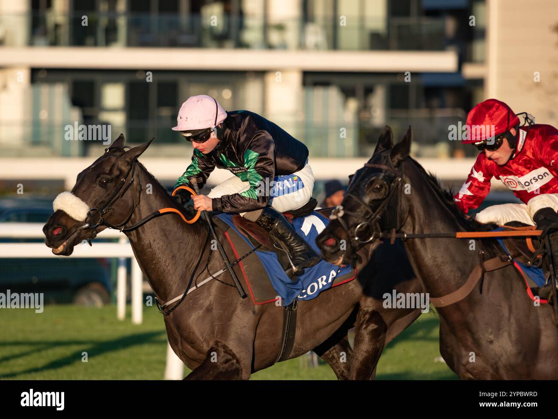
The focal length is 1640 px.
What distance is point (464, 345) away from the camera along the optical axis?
8906 mm

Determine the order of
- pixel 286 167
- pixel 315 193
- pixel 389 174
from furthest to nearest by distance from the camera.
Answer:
1. pixel 315 193
2. pixel 286 167
3. pixel 389 174

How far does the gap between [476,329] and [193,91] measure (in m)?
44.2

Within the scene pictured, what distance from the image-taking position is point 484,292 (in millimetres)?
8969

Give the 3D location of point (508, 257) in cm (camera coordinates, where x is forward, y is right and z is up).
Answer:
(919, 129, -27)

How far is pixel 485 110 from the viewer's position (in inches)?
363

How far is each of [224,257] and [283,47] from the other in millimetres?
41691

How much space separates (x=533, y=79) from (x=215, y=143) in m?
45.6

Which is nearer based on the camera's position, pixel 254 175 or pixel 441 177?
pixel 254 175

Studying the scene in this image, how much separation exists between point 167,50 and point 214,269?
4115 cm

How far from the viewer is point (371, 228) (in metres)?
8.46

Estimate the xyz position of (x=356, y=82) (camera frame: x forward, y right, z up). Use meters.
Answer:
(53.09, 2.52, 4.11)

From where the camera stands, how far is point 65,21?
1984 inches

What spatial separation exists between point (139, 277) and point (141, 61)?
3114 centimetres

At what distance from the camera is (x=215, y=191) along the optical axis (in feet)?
35.2

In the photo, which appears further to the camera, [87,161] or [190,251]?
[87,161]

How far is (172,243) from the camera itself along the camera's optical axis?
983 cm

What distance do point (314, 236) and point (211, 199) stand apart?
1.14 meters

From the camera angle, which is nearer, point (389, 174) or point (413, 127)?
point (389, 174)

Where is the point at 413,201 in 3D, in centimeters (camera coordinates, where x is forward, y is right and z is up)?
(880, 73, 5)

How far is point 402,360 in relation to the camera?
1722 centimetres

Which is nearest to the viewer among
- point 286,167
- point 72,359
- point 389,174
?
point 389,174

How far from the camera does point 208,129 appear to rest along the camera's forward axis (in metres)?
9.89
